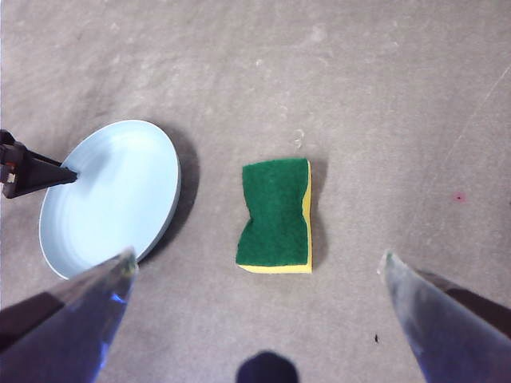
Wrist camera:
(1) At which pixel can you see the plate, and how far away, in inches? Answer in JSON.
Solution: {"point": [112, 200], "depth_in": 17}
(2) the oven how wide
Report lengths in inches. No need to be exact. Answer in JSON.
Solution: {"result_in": null}
